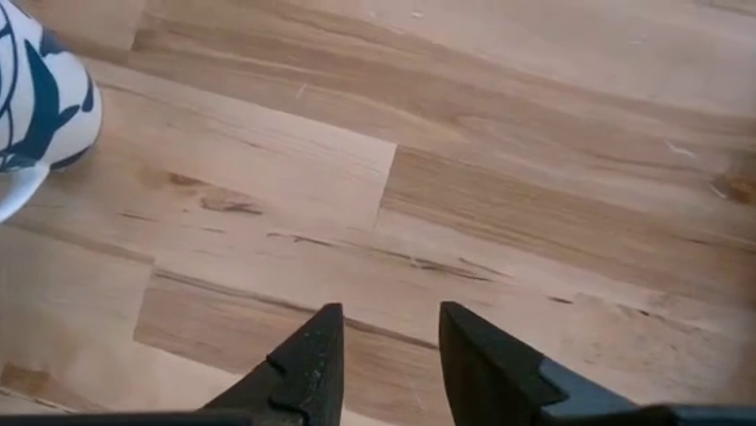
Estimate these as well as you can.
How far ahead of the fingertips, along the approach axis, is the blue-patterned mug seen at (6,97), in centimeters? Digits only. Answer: 7.1
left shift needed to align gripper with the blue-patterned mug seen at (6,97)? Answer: yes
